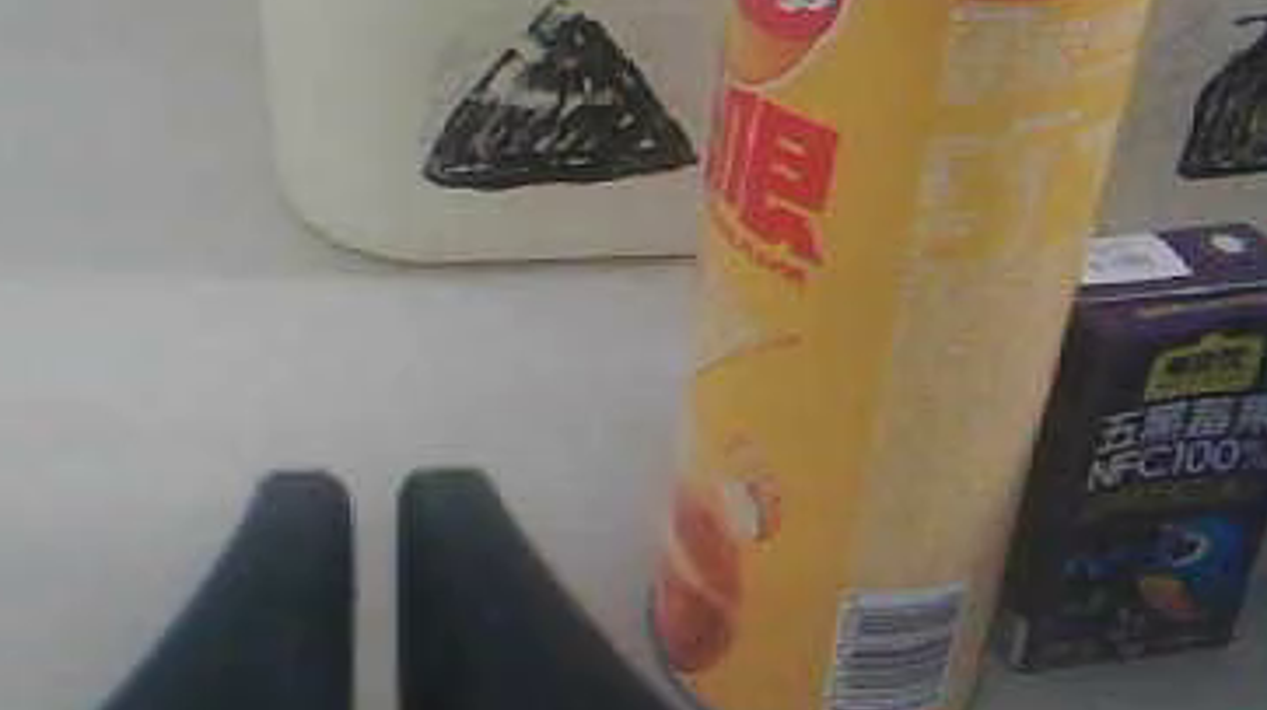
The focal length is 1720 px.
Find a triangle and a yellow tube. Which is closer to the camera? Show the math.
Triangle: pixel (561, 106), depth ≈ 45.1 cm
Yellow tube: pixel (929, 166), depth ≈ 26.1 cm
Comparison: 26.1 < 45.1
Closer to the camera: yellow tube
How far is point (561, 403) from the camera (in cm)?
43.4
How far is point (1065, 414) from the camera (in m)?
0.32
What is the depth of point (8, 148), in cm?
54.5
